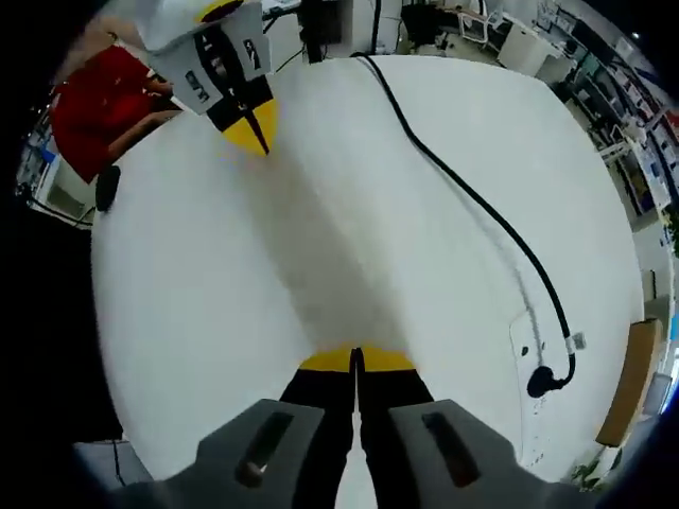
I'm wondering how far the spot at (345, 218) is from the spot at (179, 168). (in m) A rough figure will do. 0.23 metres
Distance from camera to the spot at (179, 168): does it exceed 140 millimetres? yes
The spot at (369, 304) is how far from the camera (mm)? 177 millimetres
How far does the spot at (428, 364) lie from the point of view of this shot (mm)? 163 millimetres
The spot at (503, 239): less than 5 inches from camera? no
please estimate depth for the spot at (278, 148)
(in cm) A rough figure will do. 22 centimetres
